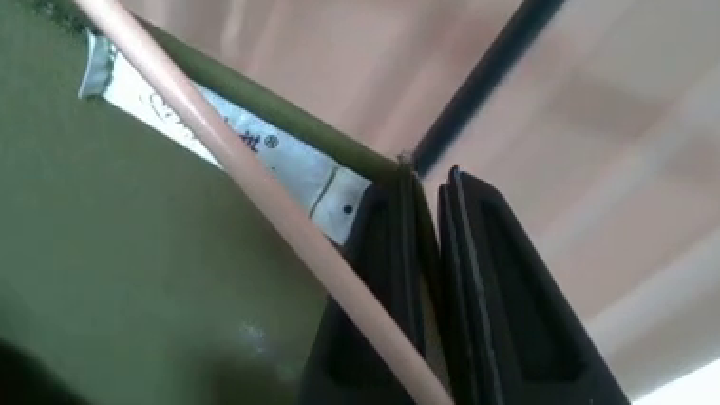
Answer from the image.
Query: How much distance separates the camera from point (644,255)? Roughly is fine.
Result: Approximately 78 centimeters
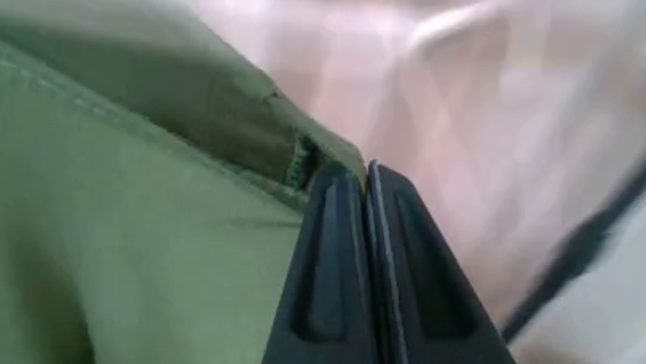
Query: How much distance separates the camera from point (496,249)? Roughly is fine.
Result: Approximately 78 centimeters
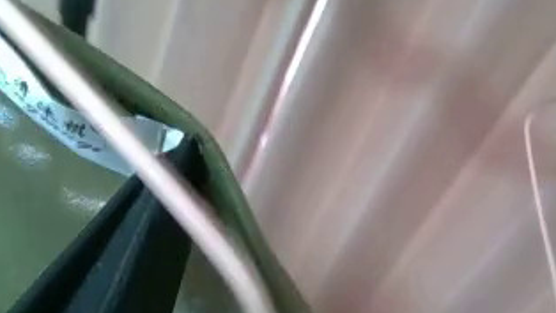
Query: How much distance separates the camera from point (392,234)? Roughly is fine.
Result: Approximately 77 centimeters
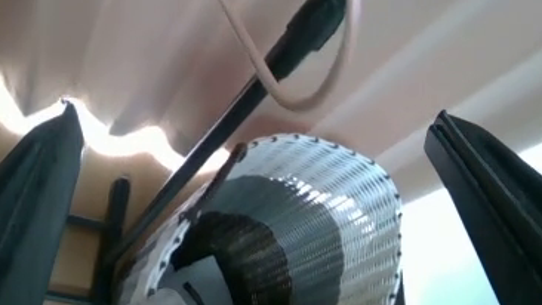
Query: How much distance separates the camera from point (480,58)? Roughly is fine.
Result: Approximately 78 centimeters
